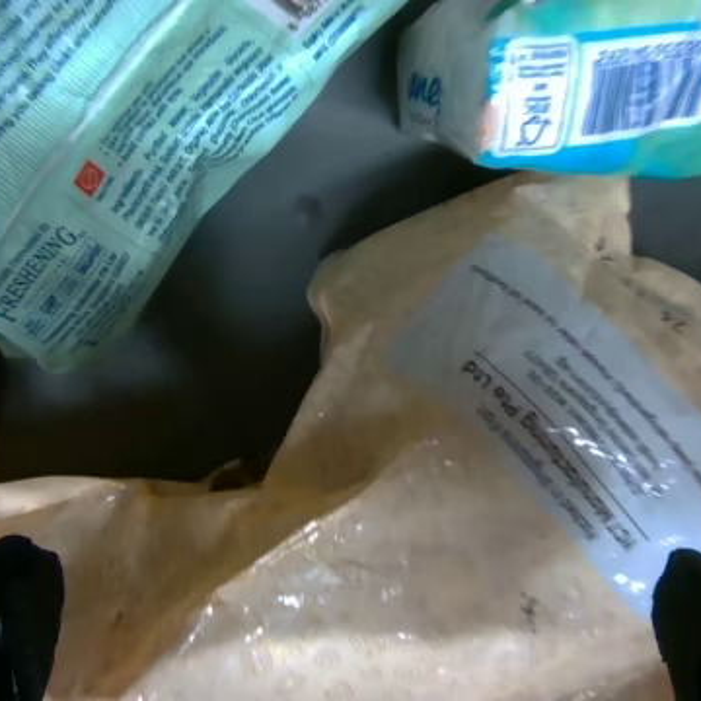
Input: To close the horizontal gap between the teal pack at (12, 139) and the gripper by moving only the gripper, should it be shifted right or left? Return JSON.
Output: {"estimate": "left"}
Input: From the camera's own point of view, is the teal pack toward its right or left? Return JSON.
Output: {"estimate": "left"}
